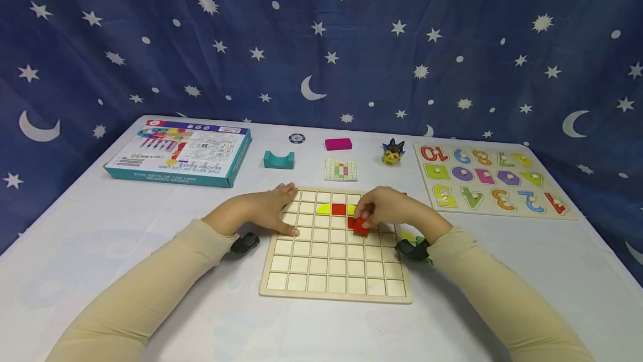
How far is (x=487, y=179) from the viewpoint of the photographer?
575 millimetres

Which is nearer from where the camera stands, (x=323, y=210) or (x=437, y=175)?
(x=323, y=210)

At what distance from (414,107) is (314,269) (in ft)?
1.524

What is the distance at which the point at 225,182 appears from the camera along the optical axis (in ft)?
1.657

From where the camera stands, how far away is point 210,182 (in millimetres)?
506

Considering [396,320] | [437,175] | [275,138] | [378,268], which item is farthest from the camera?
[275,138]

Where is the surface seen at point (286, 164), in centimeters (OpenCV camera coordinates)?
(-7.3, -3.9, 55.6)

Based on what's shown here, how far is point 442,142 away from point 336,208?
0.377 meters

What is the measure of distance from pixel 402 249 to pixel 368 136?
0.363 metres

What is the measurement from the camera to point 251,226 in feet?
1.413

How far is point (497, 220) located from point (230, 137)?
0.579 m

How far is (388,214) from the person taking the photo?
0.377m

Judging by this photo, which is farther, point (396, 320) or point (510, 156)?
point (510, 156)

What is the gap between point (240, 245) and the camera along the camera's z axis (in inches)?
15.63

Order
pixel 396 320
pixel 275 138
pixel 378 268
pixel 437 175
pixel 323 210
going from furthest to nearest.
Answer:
pixel 275 138
pixel 437 175
pixel 323 210
pixel 378 268
pixel 396 320

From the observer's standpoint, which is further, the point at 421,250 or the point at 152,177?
the point at 152,177

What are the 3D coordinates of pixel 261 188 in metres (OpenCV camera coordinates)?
(-0.117, 0.015, 0.520)

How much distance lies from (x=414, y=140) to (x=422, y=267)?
1.246 feet

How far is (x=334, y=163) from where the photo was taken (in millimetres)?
585

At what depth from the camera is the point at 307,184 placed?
1.749 feet

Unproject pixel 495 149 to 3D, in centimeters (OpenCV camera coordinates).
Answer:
(44.6, -8.9, 66.0)

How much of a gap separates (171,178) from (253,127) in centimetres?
23.7

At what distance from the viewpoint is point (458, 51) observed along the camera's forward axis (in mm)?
510
